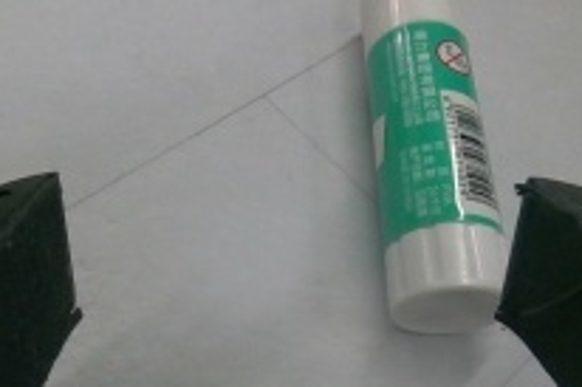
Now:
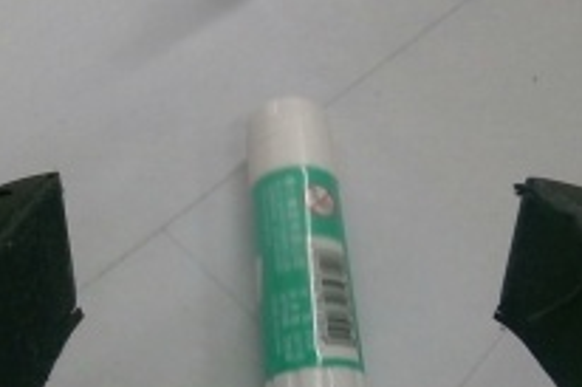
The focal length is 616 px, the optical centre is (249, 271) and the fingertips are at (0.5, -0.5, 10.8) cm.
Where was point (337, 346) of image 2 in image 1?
[479, 203]
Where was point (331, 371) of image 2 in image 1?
[473, 228]
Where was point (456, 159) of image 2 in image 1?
out of view
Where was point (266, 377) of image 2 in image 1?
[389, 243]
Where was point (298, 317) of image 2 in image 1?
[433, 171]
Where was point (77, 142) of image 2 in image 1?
[170, 5]
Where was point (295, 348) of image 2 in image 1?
[430, 203]
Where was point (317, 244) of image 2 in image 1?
[453, 98]
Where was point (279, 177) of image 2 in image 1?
[406, 32]
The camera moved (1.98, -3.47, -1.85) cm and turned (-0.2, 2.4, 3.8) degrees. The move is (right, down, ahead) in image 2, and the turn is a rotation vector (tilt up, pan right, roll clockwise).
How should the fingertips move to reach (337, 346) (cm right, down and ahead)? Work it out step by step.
Same point in image 1: (479, 203)
Lens distortion: small
Without the rotation = (479, 203) rotated by (0.2, -2.4, -3.8) degrees = (445, 188)
Disparity in y = 188 − 346 = -158 px
Pixels from centre = 188 − 271 = -83 px
Depth = (focal length × move down − pixels from centre × move ahead) ÷ disparity = (616 × (-3.47) − (-83) × (-1.85)) ÷ (-158) = (-2137.52 − 153.55) ÷ (-158) = -2291.07 ÷ (-158) = 14.5 cm
Right of the camera = (x − centre x) × depth ÷ focal length = (337 − 249) × 14.5 ÷ 616 = 2.1 cm
Down from the camera = (y − centre y) × depth ÷ focal length = (346 − 271) × 14.5 ÷ 616 = 1.8 cm
Offset = (right, down, depth) − fingertips = (2.1, 1.8, 14.5) − (0.5, -0.5, 10.8) = (1.6, 2.3, 3.7) cm
Between the fingers? no
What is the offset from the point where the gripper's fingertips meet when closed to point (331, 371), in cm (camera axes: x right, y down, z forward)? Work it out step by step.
Same point in image 1: (473, 228)
Lens distortion: small
Without the rotation = (473, 228) rotated by (0.2, -2.4, -3.8) degrees = (441, 213)
Disparity in y = 213 − 371 = -158 px
Pixels from centre = 213 − 271 = -58 px
Depth = (focal length × move down − pixels from centre × move ahead) ÷ disparity = (616 × (-3.47) − (-58) × (-1.85)) ÷ (-158) = (-2137.52 − 107.3) ÷ (-158) = -2244.82 ÷ (-158) = 14.2 cm
Right of the camera = (x − centre x) × depth ÷ focal length = (331 − 249) × 14.2 ÷ 616 = 1.9 cm
Down from the camera = (y − centre y) × depth ÷ focal length = (371 − 271) × 14.2 ÷ 616 = 2.3 cm
Offset = (right, down, depth) − fingertips = (1.9, 2.3, 14.2) − (0.5, -0.5, 10.8) = (1.4, 2.8, 3.4) cm
Between the fingers? no
